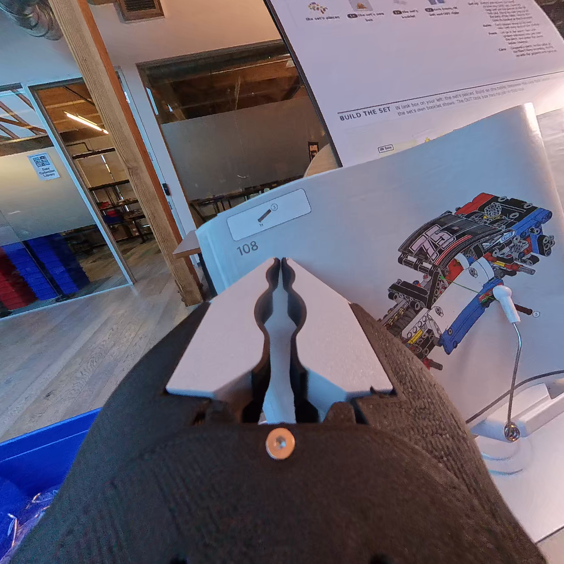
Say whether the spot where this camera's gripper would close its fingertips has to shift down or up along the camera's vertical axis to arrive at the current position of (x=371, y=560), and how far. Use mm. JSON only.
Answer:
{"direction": "down", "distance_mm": 58}

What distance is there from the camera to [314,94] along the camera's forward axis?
6.67 inches

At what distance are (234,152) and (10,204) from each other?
286.6 cm

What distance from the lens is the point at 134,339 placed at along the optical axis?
6.813 ft

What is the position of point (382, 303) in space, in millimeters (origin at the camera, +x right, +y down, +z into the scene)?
(66, 14, 157)

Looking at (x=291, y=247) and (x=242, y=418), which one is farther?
(x=242, y=418)

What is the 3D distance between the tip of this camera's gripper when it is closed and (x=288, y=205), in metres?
0.035

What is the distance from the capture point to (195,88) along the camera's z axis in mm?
3100

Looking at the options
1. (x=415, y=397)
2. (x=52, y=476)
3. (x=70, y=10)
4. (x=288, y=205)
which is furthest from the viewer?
(x=70, y=10)

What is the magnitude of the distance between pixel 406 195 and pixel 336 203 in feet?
0.161

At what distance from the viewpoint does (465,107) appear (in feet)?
0.628

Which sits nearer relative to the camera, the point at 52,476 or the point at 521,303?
the point at 521,303

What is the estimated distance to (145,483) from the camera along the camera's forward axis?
0.044m

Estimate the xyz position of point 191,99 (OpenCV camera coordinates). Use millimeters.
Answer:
(-1199, -2419, 3140)

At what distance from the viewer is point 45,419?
1437mm

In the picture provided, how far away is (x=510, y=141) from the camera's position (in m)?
0.155

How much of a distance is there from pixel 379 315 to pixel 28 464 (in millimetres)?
504

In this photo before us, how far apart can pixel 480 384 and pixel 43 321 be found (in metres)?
4.178

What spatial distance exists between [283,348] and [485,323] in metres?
0.142

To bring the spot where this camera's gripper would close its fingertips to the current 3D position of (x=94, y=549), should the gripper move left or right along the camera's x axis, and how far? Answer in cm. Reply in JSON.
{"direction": "left", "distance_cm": 3.0}

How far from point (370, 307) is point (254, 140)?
3684 mm

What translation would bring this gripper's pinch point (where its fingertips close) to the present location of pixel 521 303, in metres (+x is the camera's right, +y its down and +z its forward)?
(0.170, 0.029, 0.015)

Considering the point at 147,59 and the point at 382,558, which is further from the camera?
the point at 147,59

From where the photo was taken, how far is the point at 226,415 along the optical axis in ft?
0.191

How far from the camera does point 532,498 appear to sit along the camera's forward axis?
0.237 m

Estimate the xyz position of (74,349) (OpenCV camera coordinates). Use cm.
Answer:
(-187.6, 60.7, 213.9)

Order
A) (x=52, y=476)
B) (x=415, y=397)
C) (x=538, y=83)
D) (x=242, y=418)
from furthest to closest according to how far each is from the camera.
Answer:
1. (x=52, y=476)
2. (x=538, y=83)
3. (x=242, y=418)
4. (x=415, y=397)
